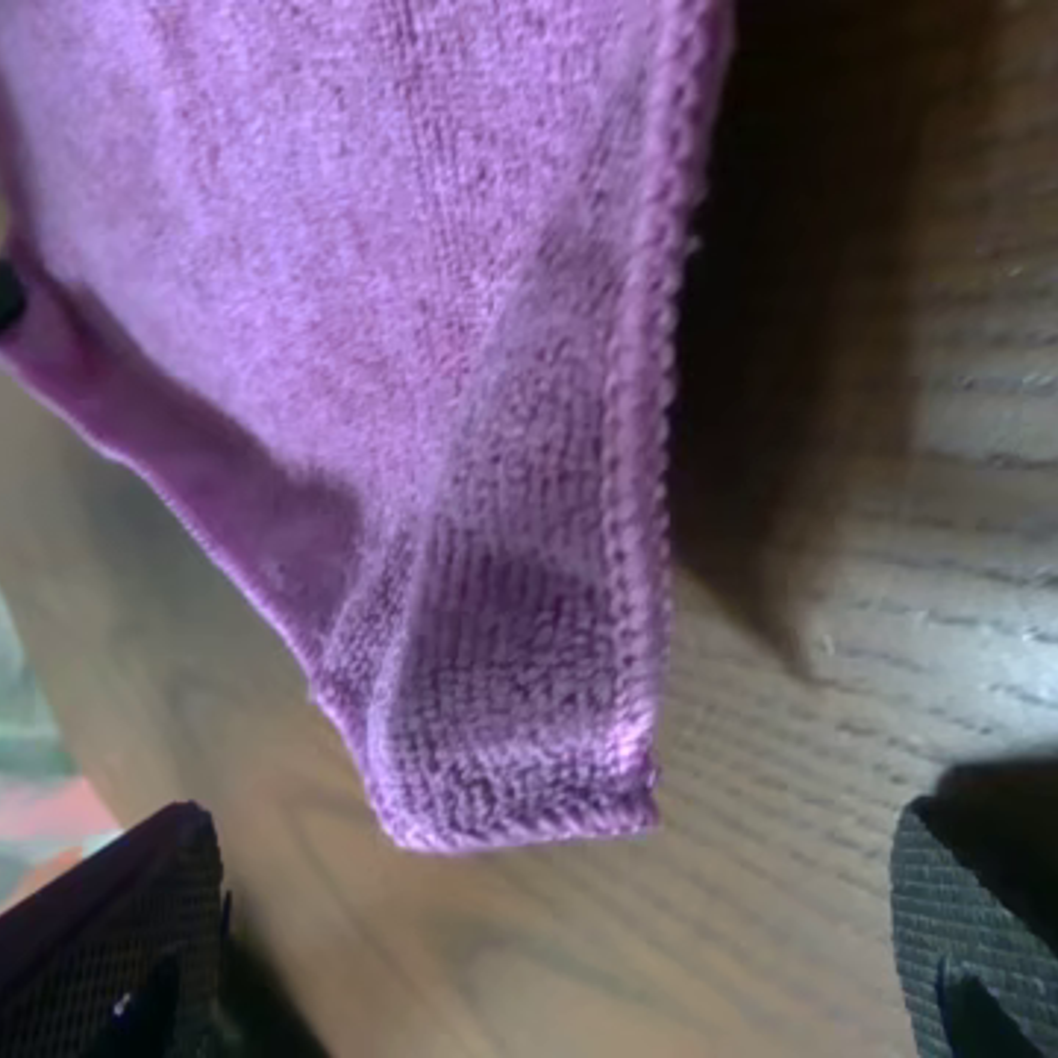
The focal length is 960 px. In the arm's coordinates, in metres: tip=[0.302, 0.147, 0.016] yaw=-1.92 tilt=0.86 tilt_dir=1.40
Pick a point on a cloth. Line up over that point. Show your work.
Cloth: at (354, 192)
Spot straight below the gripper: (601, 831)
Gap right in the picture: about -0.071 m
Gap up in the picture: about 0.050 m
Picture right, in the arm's axes = (cos(yaw), sin(yaw)) = (cos(-1.92), sin(-1.92)) = (-0.342, -0.940)
Picture up, in the arm's axes = (-sin(yaw), cos(yaw)) = (0.940, -0.342)
Move = gap right * picture right + gap up * picture up = -0.071 * (-0.342, -0.940) + 0.050 * (0.940, -0.342) = (0.071, 0.050) m
New position = tip + move = (0.302, 0.147) + (0.071, 0.050) = (0.373, 0.197) m
Distance to move = sqrt(0.071^2 + 0.050^2) = 0.087 m
Lined up before moving (within 0.02 m)? 0.087 >= 0.02, so no
